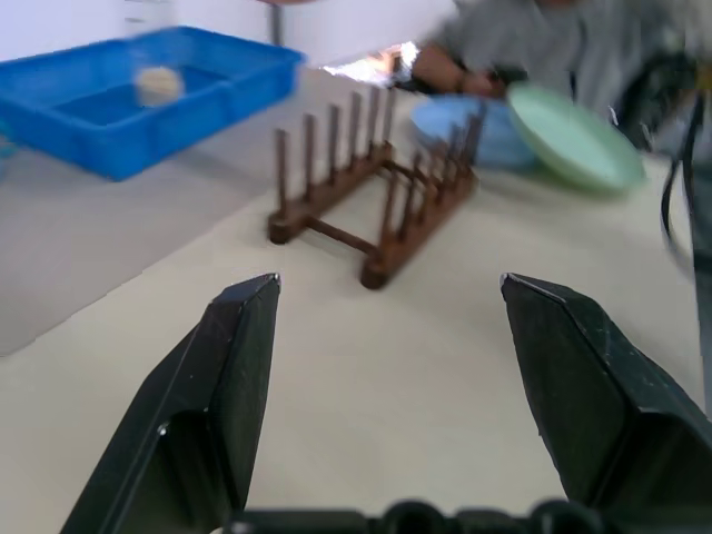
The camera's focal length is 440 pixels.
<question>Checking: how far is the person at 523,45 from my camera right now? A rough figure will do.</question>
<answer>About 909 millimeters.</answer>
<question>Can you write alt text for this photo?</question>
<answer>A robot gripper's view of a wooden dish rack on a table, with plates, a plastic bin and a person in the background.</answer>
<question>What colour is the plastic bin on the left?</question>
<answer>Bright blue</answer>
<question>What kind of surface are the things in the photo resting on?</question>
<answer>They are resting on a pale, cream-coloured tabletop.</answer>
